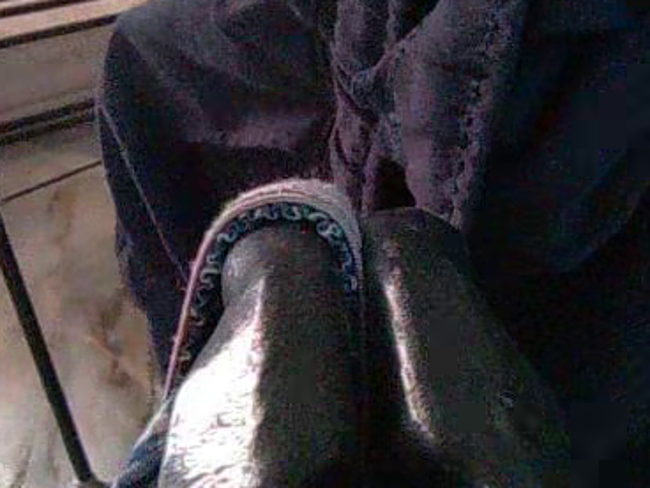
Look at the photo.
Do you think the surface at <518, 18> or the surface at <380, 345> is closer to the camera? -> The surface at <380, 345>
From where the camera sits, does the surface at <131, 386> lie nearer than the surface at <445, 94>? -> No
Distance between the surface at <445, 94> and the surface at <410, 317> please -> Around 81 mm
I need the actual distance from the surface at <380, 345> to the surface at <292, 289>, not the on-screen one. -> Around 10 mm
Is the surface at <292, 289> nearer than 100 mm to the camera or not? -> Yes
